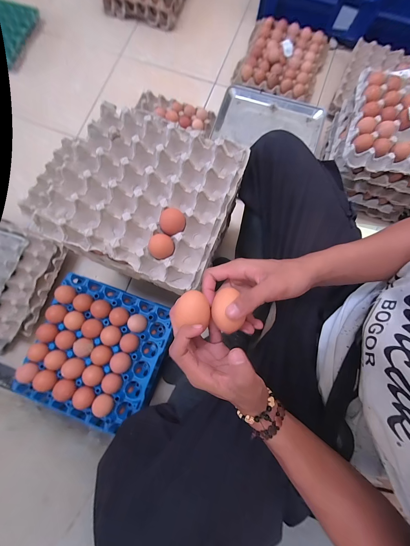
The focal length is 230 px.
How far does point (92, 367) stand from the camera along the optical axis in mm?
485

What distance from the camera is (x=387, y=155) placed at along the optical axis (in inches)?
21.79

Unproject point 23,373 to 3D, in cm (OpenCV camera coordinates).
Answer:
(-39.4, 21.9, 49.0)

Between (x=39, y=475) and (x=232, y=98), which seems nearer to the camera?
(x=39, y=475)

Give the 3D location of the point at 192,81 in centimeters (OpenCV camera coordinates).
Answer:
(-4.9, -75.9, 89.3)

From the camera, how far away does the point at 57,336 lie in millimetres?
506

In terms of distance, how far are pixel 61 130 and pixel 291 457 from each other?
113.5 cm

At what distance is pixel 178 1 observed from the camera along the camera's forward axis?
0.903 meters

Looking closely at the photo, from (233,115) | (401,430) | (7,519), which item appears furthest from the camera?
(233,115)

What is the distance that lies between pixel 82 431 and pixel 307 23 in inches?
58.82

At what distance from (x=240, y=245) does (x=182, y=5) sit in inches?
42.33

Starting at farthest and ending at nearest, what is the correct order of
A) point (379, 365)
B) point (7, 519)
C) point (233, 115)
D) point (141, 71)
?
1. point (141, 71)
2. point (233, 115)
3. point (7, 519)
4. point (379, 365)

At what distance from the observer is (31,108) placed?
0.850 m

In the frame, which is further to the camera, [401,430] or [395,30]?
[395,30]

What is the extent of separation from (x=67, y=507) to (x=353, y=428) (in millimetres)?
449

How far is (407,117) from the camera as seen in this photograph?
0.561 meters

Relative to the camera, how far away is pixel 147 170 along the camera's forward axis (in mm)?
395

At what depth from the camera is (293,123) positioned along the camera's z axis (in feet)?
2.360

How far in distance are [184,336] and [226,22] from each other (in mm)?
1319

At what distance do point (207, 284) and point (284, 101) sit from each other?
30.13 inches

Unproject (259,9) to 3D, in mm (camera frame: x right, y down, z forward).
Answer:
(202, -980, 836)

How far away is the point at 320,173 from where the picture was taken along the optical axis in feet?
1.478

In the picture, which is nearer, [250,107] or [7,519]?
[7,519]
